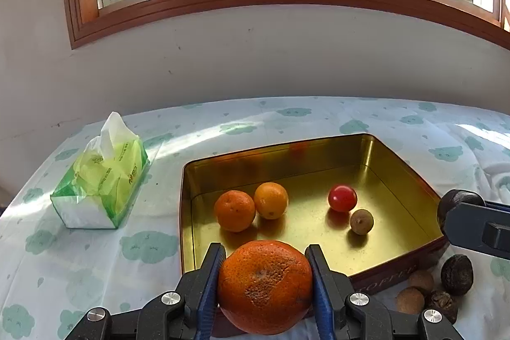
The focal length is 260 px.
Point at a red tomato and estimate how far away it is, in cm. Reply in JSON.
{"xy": [342, 199], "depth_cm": 25.4}
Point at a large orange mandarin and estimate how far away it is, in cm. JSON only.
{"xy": [266, 280], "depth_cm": 9.1}
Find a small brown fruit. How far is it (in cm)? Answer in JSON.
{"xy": [411, 298], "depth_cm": 16.2}
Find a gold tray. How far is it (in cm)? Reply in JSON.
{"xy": [402, 203], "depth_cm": 27.0}
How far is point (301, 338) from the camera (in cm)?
16.6
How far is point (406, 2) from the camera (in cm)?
46.3
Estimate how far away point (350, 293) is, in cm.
8.3
